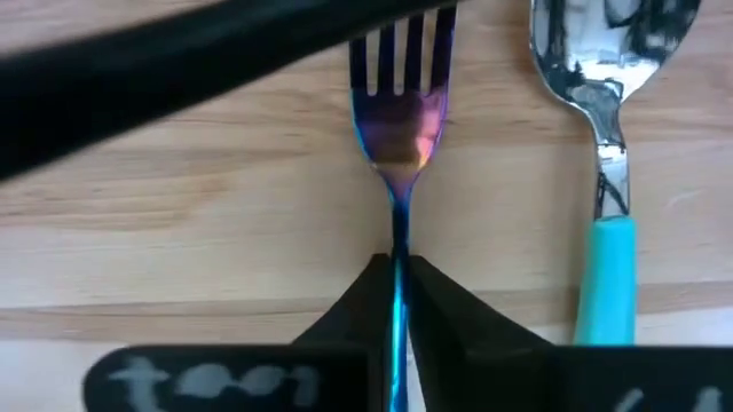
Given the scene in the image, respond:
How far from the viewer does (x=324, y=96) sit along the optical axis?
3.16 inches

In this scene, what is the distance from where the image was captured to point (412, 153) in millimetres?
86

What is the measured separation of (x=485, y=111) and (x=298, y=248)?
0.054 m

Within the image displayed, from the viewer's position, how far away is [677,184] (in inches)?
3.50

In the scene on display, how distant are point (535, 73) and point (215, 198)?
7.8cm

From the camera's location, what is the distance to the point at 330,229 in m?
0.090

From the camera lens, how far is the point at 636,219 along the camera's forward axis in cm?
9.2

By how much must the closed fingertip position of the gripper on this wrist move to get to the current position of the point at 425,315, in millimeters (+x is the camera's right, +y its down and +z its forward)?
(2, 3, -31)

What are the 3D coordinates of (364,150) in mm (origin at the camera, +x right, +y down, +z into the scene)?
(-1, -13, 84)

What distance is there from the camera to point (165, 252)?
91 millimetres

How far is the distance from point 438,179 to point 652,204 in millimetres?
54

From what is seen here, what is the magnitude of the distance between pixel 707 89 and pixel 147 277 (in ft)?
0.456

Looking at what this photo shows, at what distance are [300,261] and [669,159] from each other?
0.092 m

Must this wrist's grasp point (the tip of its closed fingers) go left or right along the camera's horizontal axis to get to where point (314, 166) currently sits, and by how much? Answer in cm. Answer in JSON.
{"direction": "left", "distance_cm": 2.3}

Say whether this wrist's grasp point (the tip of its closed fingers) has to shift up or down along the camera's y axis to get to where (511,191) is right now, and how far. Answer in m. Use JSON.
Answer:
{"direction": "up", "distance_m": 0.023}

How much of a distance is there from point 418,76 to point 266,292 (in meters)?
0.064

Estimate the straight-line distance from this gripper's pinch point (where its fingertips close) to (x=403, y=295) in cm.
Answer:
1.8

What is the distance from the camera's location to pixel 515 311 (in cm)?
9.9

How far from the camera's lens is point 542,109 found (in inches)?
3.24

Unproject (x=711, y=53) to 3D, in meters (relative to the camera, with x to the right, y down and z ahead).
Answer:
(0.074, -0.034, 0.080)

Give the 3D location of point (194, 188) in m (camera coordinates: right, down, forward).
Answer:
(-0.041, -0.005, 0.086)

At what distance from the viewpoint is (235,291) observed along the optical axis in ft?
0.311
